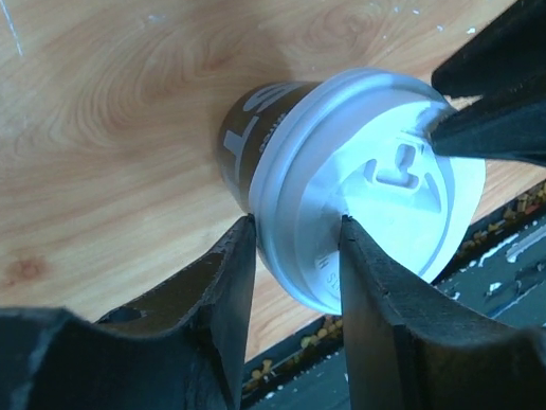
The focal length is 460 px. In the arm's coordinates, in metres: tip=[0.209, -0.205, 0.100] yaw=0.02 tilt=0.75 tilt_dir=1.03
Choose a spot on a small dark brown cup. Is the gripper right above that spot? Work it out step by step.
Small dark brown cup: pixel (252, 131)
Where the gripper would land: (297, 226)
Error right in the picture ≈ 0.003 m
Error up in the picture ≈ 0.023 m
Picture right, in the arm's axes = (cos(yaw), sin(yaw)) = (cos(0.02), sin(0.02)) = (1.000, 0.020)
Picture up, in the arm's axes = (-sin(yaw), cos(yaw)) = (-0.020, 1.000)
Move = error right × picture right + error up × picture up = 0.003 × (1.000, 0.020) + 0.023 × (-0.020, 1.000) = (0.003, 0.023) m
Goal = tip + move = (0.209, -0.205) + (0.003, 0.023) = (0.212, -0.182) m
Distance to move = √(0.003² + 0.023²) = 0.023 m
Lined up (within 0.02 m)? 0.023 ≥ 0.02, so no
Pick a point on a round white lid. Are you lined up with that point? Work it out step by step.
Round white lid: pixel (374, 178)
Where the gripper would land: (297, 226)
Error right in the picture ≈ 0.020 m
Error up in the picture ≈ 0.018 m
Picture right, in the arm's axes = (cos(yaw), sin(yaw)) = (cos(0.02), sin(0.02)) = (1.000, 0.020)
Picture up, in the arm's axes = (-sin(yaw), cos(yaw)) = (-0.020, 1.000)
Move = error right × picture right + error up × picture up = 0.020 × (1.000, 0.020) + 0.018 × (-0.020, 1.000) = (0.020, 0.018) m
Goal = tip + move = (0.209, -0.205) + (0.020, 0.018) = (0.229, -0.187) m
Distance to move = √(0.020² + 0.018²) = 0.027 m
Lined up (within 0.02 m)? 0.027 ≥ 0.02, so no
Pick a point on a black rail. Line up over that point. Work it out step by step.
Black rail: pixel (522, 233)
Where the gripper would land: (297, 226)
Error right in the picture ≈ 0.257 m
Error up in the picture ≈ -0.088 m
Picture right, in the arm's axes = (cos(yaw), sin(yaw)) = (cos(0.02), sin(0.02)) = (1.000, 0.020)
Picture up, in the arm's axes = (-sin(yaw), cos(yaw)) = (-0.020, 1.000)
Move = error right × picture right + error up × picture up = 0.257 × (1.000, 0.020) + (-0.088) × (-0.020, 1.000) = (0.259, -0.083) m
Goal = tip + move = (0.209, -0.205) + (0.259, -0.083) = (0.468, -0.288) m
Distance to move = √(0.259² + (-0.083)²) = 0.272 m
Lined up already (within 0.02 m)? 0.272 ≥ 0.02, so no
